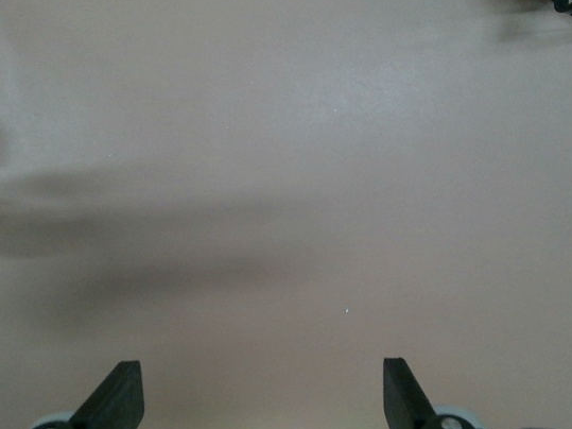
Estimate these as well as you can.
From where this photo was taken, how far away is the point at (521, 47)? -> 0.579m.
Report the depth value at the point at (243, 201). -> 0.636m.
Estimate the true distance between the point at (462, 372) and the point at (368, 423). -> 0.180m.
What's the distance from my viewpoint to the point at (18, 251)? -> 0.664m.
